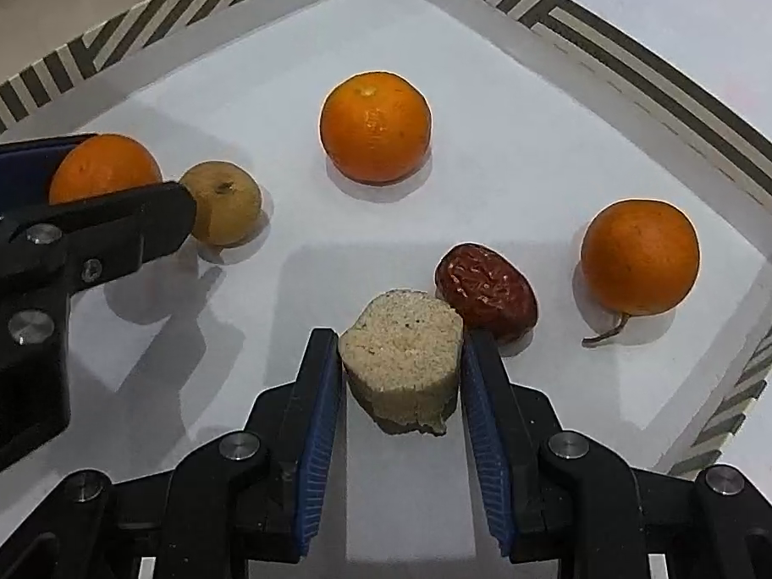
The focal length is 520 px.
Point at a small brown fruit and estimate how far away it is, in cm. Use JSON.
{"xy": [224, 192], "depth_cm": 13.8}
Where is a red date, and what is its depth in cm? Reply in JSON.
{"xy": [488, 292], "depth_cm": 12.4}
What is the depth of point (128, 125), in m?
0.184
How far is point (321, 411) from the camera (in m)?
0.092
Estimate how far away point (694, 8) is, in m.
0.233
